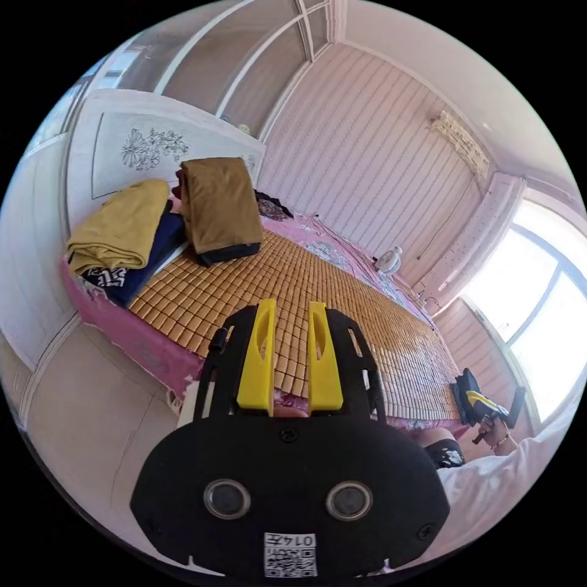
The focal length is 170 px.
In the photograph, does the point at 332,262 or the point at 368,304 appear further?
the point at 332,262

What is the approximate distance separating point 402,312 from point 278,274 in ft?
2.93

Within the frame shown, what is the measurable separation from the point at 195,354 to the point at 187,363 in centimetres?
2.6

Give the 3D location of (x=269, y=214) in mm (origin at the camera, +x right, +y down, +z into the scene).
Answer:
(-198, -602, 1132)

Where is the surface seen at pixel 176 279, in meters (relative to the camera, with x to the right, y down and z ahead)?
(-0.315, -0.051, 0.382)

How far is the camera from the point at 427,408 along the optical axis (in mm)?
456

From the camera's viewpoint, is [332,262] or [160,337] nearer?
[160,337]

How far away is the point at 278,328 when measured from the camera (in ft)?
1.44

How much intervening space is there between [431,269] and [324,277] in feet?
6.87

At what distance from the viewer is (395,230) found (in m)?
1.83

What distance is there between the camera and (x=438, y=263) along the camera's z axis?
72.74 inches

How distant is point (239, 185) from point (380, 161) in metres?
1.85

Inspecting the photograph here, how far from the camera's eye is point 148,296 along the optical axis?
1.007ft

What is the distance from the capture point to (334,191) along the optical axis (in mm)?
1677

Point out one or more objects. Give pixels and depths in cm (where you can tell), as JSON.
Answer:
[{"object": "navy garment", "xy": [138, 281]}, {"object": "bamboo mat", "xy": [342, 299], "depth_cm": 73.1}]

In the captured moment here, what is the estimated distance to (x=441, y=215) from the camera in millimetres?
1576

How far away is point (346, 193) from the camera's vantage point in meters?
1.67

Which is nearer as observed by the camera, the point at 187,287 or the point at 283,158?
the point at 187,287
